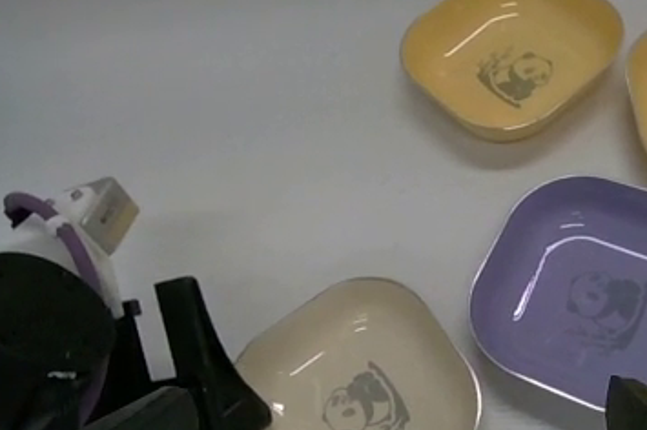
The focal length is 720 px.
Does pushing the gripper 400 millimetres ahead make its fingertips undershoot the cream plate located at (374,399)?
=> No.
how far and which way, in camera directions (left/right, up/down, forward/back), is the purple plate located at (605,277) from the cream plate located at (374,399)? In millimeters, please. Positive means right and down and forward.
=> [148, -78, 0]
